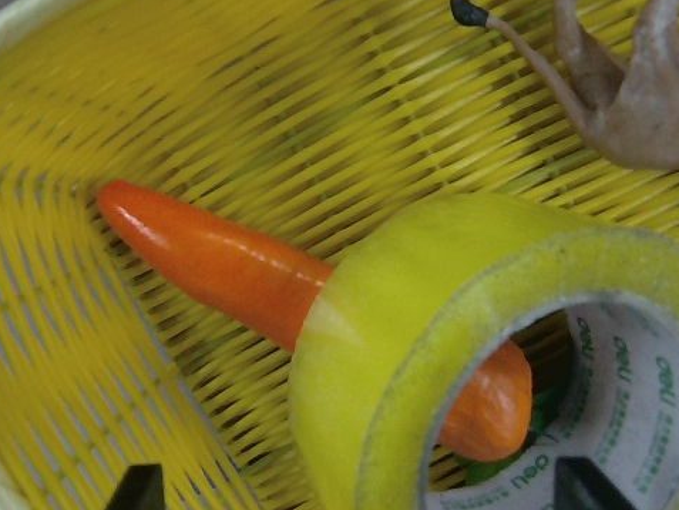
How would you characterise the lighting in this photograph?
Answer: The lighting is rather dim and soft, with modest highlights on the glossy surfaces.
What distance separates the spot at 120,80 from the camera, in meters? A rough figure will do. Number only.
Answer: 0.18
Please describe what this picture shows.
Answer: The picture shows a yellow woven basket holding a roll of yellow tape resting over an orange, carrot-shaped object, with part of a brown figure visible in the upper right corner.
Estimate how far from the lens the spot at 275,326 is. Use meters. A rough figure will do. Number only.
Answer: 0.19
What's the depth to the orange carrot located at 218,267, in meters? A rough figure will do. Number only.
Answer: 0.19
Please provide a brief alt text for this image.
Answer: A roll of yellow tape lies over an orange toy-like carrot in a yellow basket.
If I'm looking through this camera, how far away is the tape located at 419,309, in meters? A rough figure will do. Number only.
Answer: 0.14
